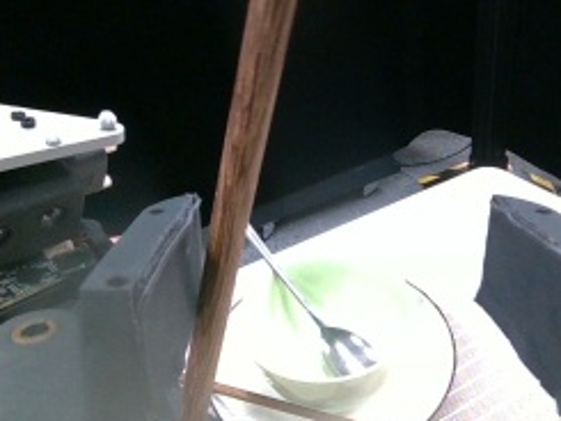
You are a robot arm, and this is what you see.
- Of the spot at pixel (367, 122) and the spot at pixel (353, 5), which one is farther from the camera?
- the spot at pixel (367, 122)
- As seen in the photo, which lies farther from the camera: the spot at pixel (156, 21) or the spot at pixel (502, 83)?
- the spot at pixel (502, 83)
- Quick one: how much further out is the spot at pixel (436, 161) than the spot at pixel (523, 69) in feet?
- 1.2 feet
